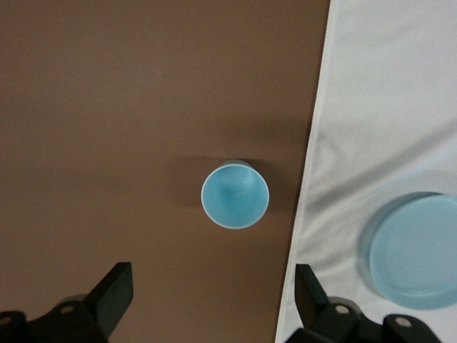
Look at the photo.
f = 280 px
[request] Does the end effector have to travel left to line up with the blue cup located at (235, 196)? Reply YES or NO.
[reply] NO
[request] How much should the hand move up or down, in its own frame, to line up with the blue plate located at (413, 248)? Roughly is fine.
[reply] 7 cm down
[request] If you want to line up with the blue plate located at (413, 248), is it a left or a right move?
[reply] Right
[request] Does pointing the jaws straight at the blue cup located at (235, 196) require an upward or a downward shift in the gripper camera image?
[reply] Up
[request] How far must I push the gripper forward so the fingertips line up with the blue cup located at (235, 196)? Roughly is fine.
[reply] 24 cm
